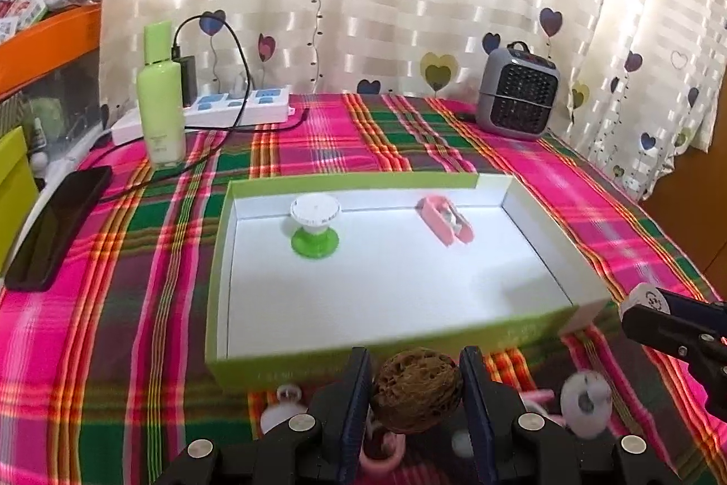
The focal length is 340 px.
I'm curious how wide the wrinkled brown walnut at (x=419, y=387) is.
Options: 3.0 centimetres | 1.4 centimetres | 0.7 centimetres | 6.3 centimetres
3.0 centimetres
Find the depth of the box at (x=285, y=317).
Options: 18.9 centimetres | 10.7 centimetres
18.9 centimetres
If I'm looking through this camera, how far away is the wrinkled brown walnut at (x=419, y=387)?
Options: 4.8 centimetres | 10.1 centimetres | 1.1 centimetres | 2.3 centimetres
10.1 centimetres
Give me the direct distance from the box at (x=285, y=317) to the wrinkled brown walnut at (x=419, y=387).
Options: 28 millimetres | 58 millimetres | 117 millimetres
117 millimetres
